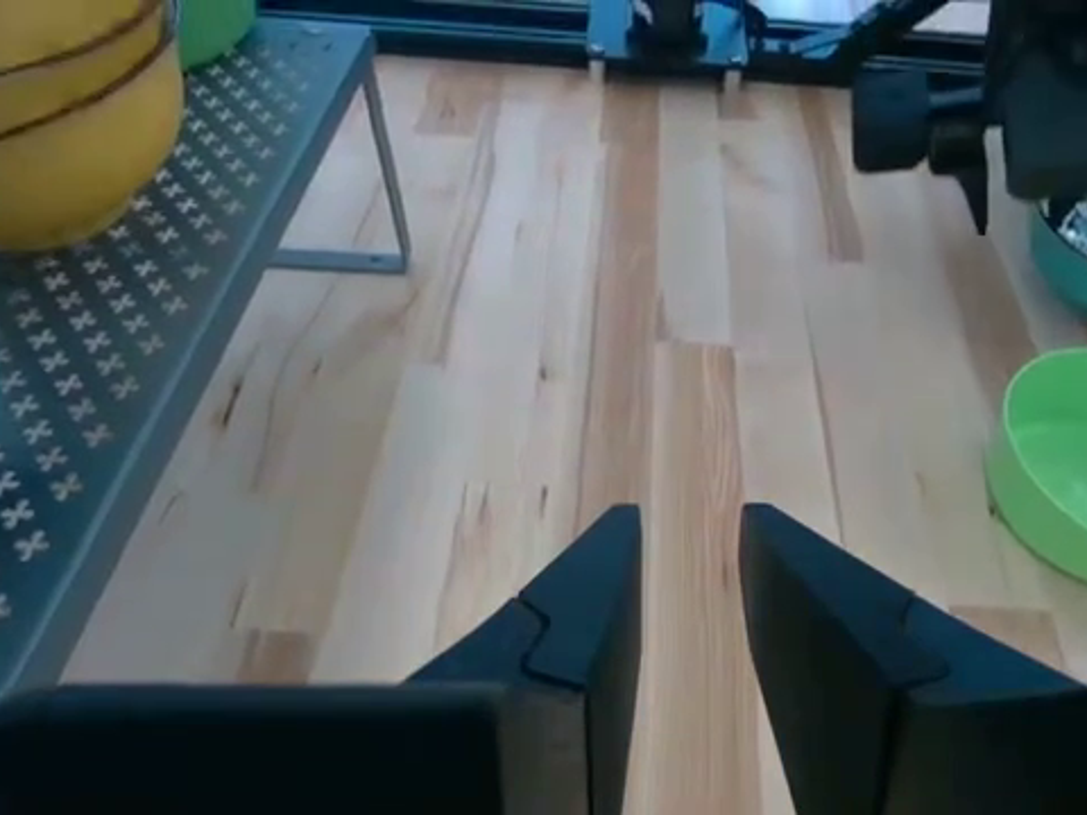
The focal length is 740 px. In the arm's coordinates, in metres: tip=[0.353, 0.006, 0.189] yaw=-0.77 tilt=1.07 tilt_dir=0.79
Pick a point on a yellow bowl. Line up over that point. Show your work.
Yellow bowl: pixel (46, 179)
Where the gripper would land: below the picture
Gap right in the picture ≈ -0.161 m
Gap up in the picture ≈ 0.114 m
Picture right, in the arm's axes = (cos(yaw), sin(yaw)) = (cos(-0.77), sin(-0.77)) = (0.718, -0.696)
Picture up, in the arm's axes = (-sin(yaw), cos(yaw)) = (0.696, 0.718)
Move = gap right × picture right + gap up × picture up = -0.161 × (0.718, -0.696) + 0.114 × (0.696, 0.718) = (-0.036, 0.194) m
New position = tip + move = (0.353, 0.006) + (-0.036, 0.194) = (0.317, 0.200) m
Distance to move = √((-0.036)² + 0.194²) = 0.197 m
Lined up before moving (within 0.02 m)? 0.197 ≥ 0.02, so no
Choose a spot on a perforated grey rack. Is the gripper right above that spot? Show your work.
Perforated grey rack: pixel (112, 313)
Where the gripper would land: below the picture
Gap right in the picture ≈ -0.162 m
Gap up in the picture ≈ 0.106 m
Picture right, in the arm's axes = (cos(yaw), sin(yaw)) = (cos(-0.77), sin(-0.77)) = (0.718, -0.696)
Picture up, in the arm's axes = (-sin(yaw), cos(yaw)) = (0.696, 0.718)
Move = gap right × picture right + gap up × picture up = -0.162 × (0.718, -0.696) + 0.106 × (0.696, 0.718) = (-0.043, 0.189) m
New position = tip + move = (0.353, 0.006) + (-0.043, 0.189) = (0.310, 0.195) m
Distance to move = √((-0.043)² + 0.189²) = 0.194 m
Lined up (within 0.02 m)? 0.194 ≥ 0.02, so no
